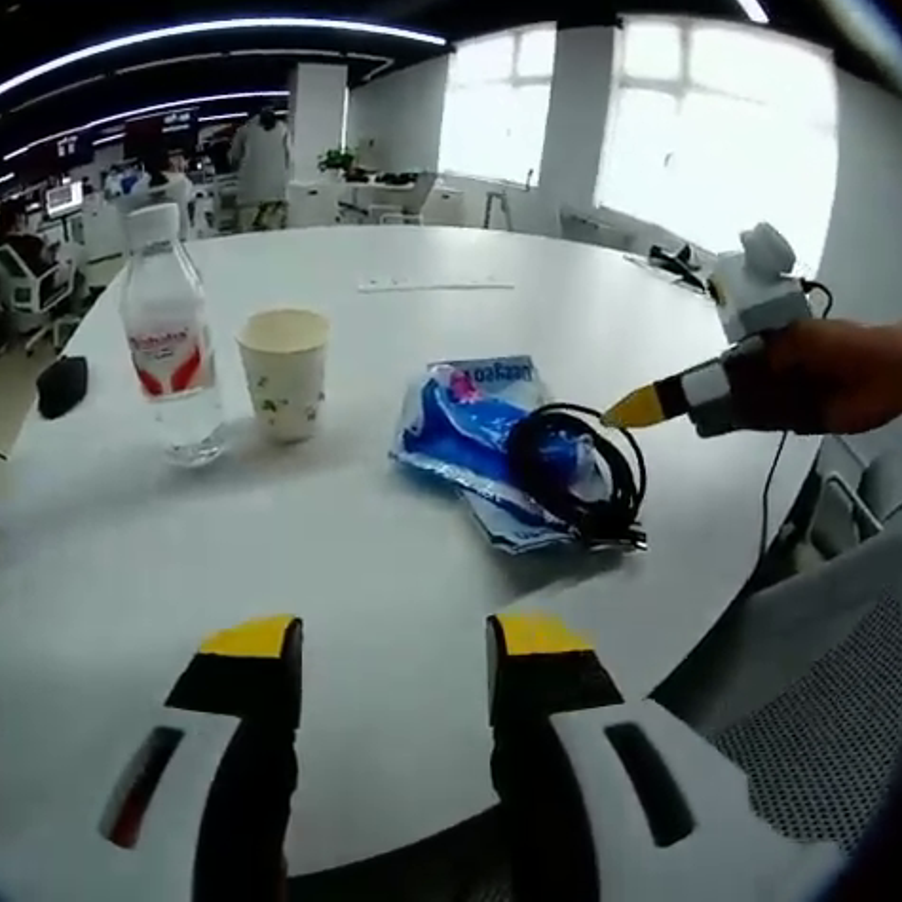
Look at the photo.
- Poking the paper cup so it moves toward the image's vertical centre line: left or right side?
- left
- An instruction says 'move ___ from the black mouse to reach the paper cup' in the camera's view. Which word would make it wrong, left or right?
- left
